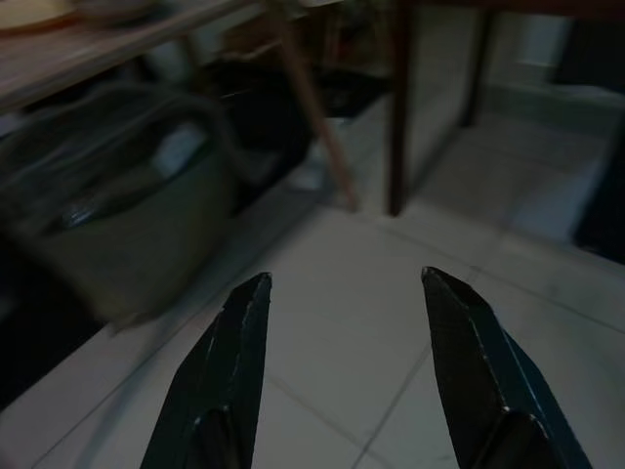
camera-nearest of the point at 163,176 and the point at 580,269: point at 163,176
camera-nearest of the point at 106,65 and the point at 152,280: point at 106,65
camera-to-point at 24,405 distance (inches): 33.9
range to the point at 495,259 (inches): 39.4
